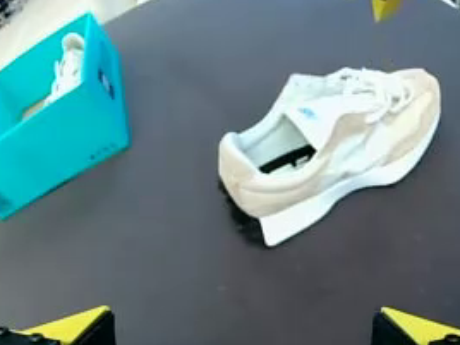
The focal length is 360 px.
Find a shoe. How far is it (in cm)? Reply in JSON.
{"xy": [333, 143], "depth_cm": 32.6}
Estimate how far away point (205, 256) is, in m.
0.402
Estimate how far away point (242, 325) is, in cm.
34.0
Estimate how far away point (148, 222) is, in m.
0.457
